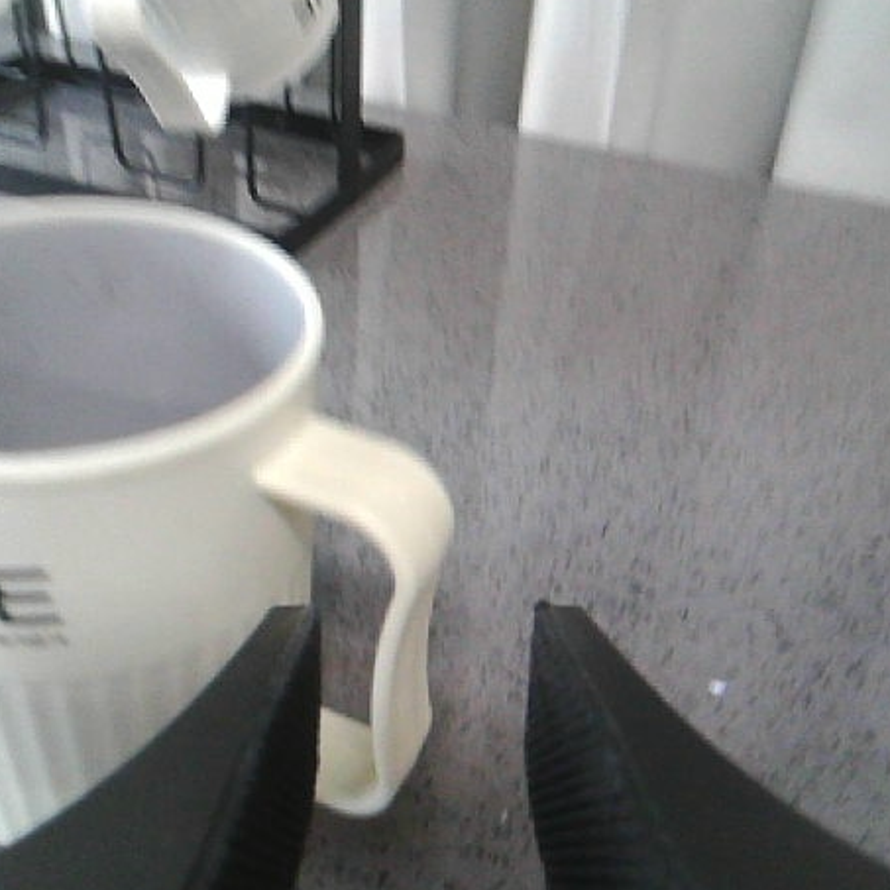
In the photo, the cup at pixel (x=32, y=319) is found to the left of the gripper.
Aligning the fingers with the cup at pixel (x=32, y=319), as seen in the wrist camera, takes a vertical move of 2.7 centimetres up.
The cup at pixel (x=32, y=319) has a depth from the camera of 19.1 centimetres.
